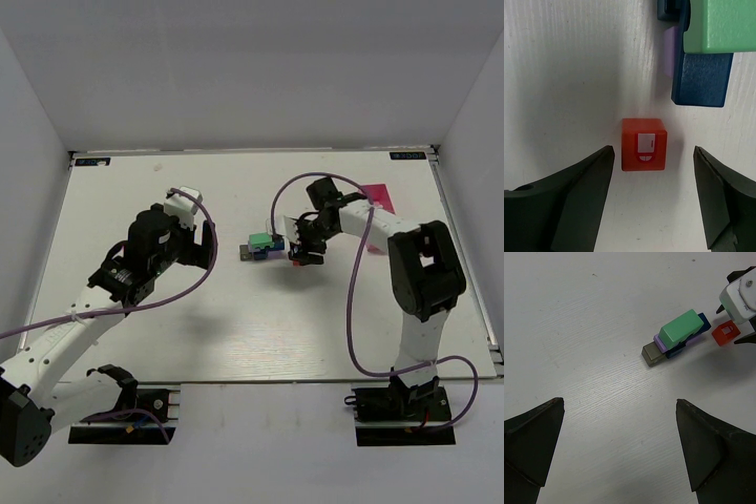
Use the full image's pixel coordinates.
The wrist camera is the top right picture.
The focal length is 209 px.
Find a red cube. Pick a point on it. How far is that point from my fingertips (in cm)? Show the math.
Where the fingertips would meet: at (653, 151), depth ~ 14.9 cm
Red cube: at (644, 144), depth ~ 13.6 cm
Forward = object depth - fingertip depth = 13.6 - 14.9 = -1.3 cm
Right of the fingertips ~ -0.5 cm
Down from the fingertips ~ -0.6 cm
Straight-line distance = sqrt(forward**2 + right**2 + down**2) = sqrt((-1.3)**2 + (-0.5)**2 + (-0.6)**2) = 1.5 cm
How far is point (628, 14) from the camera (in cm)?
13.5
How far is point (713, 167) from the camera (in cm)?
10.2
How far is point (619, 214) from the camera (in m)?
0.187
